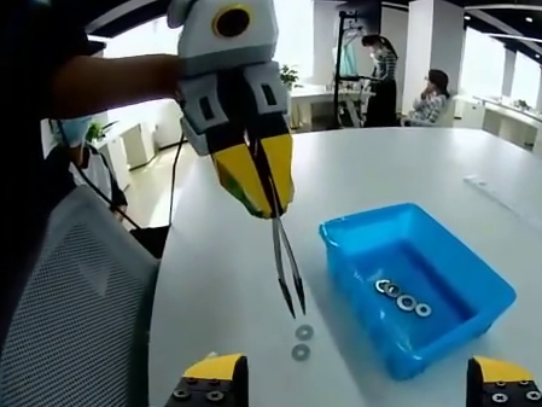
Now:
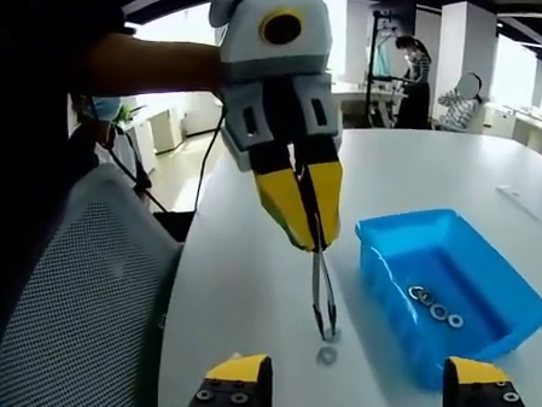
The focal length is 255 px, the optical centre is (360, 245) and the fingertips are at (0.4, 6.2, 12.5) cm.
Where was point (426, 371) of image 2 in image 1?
[397, 361]
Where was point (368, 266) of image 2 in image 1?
[335, 265]
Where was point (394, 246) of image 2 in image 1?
[359, 244]
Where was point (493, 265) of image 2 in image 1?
[455, 253]
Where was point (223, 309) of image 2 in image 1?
[202, 318]
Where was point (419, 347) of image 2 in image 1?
[388, 338]
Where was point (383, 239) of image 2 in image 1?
[347, 238]
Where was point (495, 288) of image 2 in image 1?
[460, 275]
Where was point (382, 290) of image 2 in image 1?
[349, 287]
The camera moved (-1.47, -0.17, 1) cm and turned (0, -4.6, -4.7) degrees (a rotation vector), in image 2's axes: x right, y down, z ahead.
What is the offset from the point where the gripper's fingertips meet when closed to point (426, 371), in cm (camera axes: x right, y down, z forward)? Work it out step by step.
In image 1: (397, 361)
Lens distortion: too large to triangulate
Depth: about 16.0 cm
Right of the camera: about 4.7 cm
Down from the camera: about 8.8 cm
From the fingertips = (right, down, depth) - fingertips = (4.7, 8.8, 16.0) - (0.4, 6.2, 12.5) = (4.3, 2.6, 3.5) cm
Would closing now pinch that exact spot? no
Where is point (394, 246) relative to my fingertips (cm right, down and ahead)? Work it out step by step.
In image 1: (359, 244)
Lens distortion: small
Corrected for the turn = (359, 244) rotated by (0, 4.6, 4.7) degrees = (380, 245)
Shift in x = 380 - 394 = -14 px
Pixels from centre = 380 - 360 = 20 px
Depth = (focal length * move right - pixels from centre * move ahead) / shift = (255 * (-1.47) - 20 * 1) / (-14) = (-374.85 - 20) / (-14) = -394.85 / (-14) = 28.2 cm
Right of the camera = (x - centre x) * depth / focal length = (394 - 360) * 28.2 / 255 = 3.8 cm
Down from the camera = (y - centre y) * depth / focal length = (246 - 245) * 28.2 / 255 = 0.1 cm
From the fingertips = (right, down, depth) - fingertips = (3.8, 0.1, 28.2) - (0.4, 6.2, 12.5) = (3.4, -6.1, 15.7) cm
Would closing now pinch that exact spot? no
